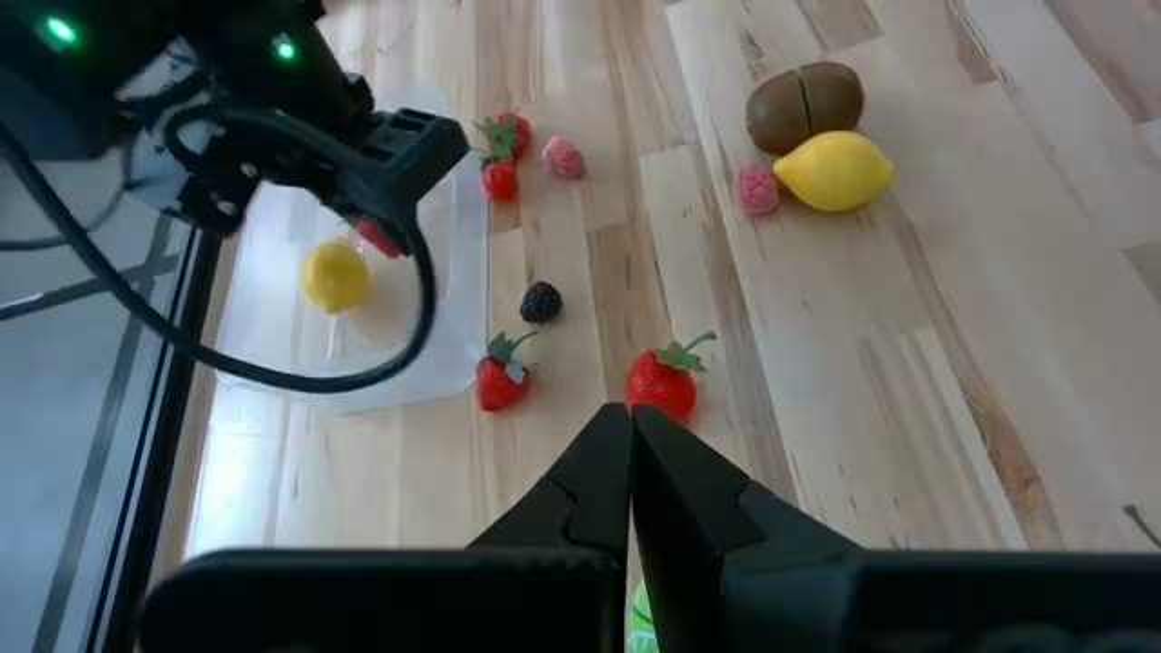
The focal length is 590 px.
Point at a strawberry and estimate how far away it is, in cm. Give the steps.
Position in the image: (659, 383)
Endpoints: (637, 359), (690, 375)
Apparent size = sqrt((690 - 637)^2 + (375 - 359)^2) = 55 px
Actual size ≈ 2.9 cm
Depth = focal length * actual size / apparent size = 590 * 2.9 / 55 = 31.1 cm
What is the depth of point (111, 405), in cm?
171.5
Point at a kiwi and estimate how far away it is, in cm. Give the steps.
Position in the image: (808, 100)
Endpoints: (791, 72), (814, 133)
Apparent size = sqrt((814 - 791)^2 + (133 - 72)^2) = 65 px
Actual size ≈ 3.7 cm
Depth = focal length * actual size / apparent size = 590 * 3.7 / 65 = 33.6 cm
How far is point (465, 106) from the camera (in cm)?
46.8
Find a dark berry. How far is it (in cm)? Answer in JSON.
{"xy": [541, 302], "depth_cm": 35.0}
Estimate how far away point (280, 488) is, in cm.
36.6
